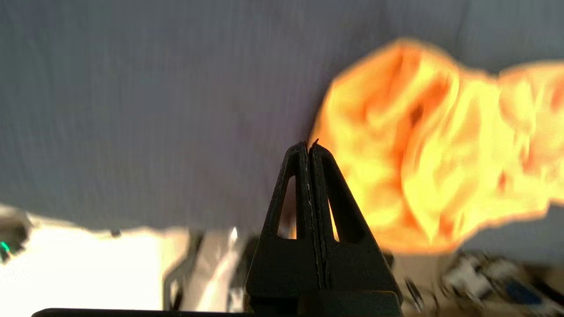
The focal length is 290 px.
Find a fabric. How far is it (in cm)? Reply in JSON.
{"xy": [439, 132], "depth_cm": 20.0}
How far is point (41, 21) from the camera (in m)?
0.147
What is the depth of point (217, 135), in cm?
19.3
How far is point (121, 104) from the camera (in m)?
0.174
